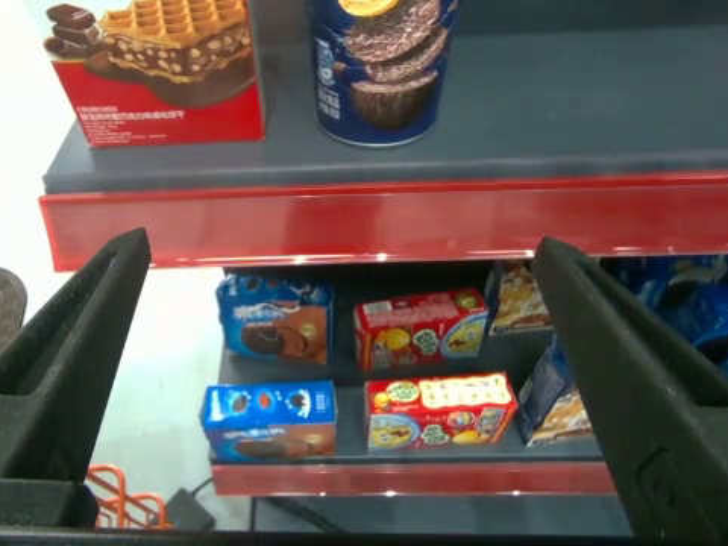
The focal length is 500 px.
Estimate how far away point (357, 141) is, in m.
0.235
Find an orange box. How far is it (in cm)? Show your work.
Position in the image: (428, 411)
Endpoints: (367, 416), (517, 406)
Apparent span = √((517 − 367)² + (416 − 406)²) = 150 px
Real span ≈ 14.0 cm
Distance = focal length × real span ÷ apparent span = 500 × 14.0 ÷ 150 = 46.7 cm
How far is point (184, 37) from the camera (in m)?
0.205
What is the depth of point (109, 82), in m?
0.220
